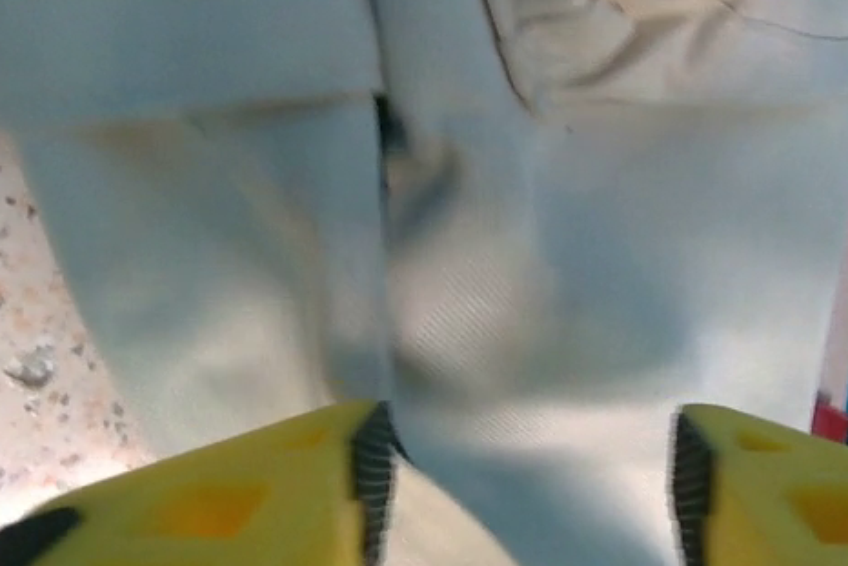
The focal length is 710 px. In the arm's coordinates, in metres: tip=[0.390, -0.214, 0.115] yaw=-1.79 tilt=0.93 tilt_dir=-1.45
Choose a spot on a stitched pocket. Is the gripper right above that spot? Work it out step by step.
Stitched pocket: at (665, 15)
Where the gripper would land: (298, 334)
Gap right in the picture ≈ 0.062 m
Gap up in the picture ≈ 0.056 m
Picture right, in the arm's axes = (cos(yaw), sin(yaw)) = (cos(-1.79), sin(-1.79)) = (-0.217, -0.976)
Picture up, in the arm's axes = (-sin(yaw), cos(yaw)) = (0.976, -0.217)
Move = gap right * picture right + gap up * picture up = 0.062 * (-0.217, -0.976) + 0.056 * (0.976, -0.217) = (0.041, -0.073) m
Target = tip + move = (0.390, -0.214) + (0.041, -0.073) = (0.431, -0.287) m
Distance to move = sqrt(0.041^2 + (-0.073)^2) = 0.084 m
Lined up (within 0.02 m)? 0.084 >= 0.02, so no
